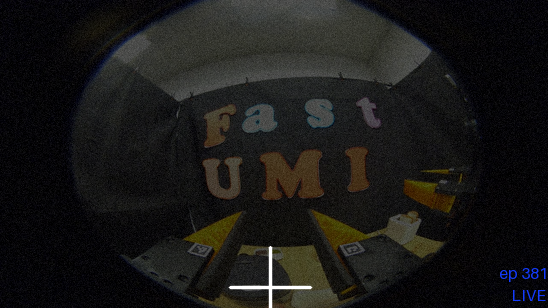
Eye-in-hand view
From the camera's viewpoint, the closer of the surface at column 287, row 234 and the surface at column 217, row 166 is the surface at column 287, row 234.
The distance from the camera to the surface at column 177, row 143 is 981 mm.
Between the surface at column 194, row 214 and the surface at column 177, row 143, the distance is 718 mm.
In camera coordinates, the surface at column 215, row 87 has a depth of 1271 mm.
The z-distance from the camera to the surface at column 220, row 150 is 911 mm.
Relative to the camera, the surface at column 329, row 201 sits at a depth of 678 mm.
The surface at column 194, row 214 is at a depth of 925 mm.
